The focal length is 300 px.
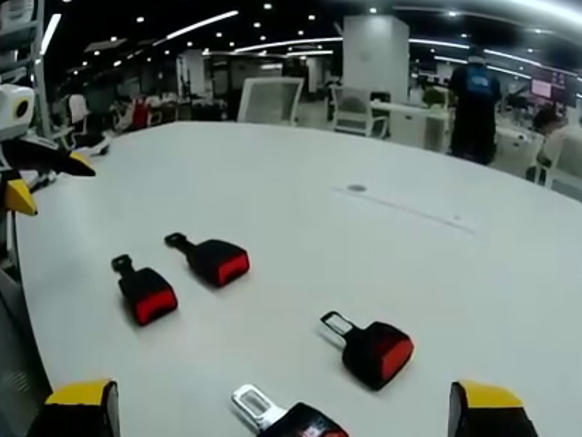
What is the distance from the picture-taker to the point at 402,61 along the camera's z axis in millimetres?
4738

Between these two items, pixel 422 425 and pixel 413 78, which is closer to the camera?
pixel 422 425

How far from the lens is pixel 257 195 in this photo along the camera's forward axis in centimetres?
59.7

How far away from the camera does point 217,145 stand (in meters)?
1.084

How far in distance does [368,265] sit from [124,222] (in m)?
0.442

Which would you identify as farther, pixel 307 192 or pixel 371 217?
pixel 307 192

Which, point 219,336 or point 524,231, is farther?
point 524,231

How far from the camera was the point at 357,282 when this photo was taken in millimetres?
336

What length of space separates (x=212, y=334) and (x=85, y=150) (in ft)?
4.793

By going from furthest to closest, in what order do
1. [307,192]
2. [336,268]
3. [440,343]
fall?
[307,192], [336,268], [440,343]

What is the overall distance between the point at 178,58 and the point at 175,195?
21.935ft

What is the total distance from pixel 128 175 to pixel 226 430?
840 mm

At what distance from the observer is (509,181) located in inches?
29.85

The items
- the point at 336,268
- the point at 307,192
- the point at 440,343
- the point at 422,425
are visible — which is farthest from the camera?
the point at 307,192

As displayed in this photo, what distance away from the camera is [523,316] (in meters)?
0.262

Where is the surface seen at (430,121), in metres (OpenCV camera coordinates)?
(1.459, -1.045, 2.781)

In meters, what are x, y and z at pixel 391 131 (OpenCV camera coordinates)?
(1.108, -0.981, 3.096)

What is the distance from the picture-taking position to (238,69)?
19.658 ft

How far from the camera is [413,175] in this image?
2.368ft

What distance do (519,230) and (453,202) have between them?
15.8 centimetres

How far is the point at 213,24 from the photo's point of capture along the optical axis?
5456 mm

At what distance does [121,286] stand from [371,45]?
5946mm

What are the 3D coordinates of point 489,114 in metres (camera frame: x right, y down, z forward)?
(1.733, -0.961, 2.076)
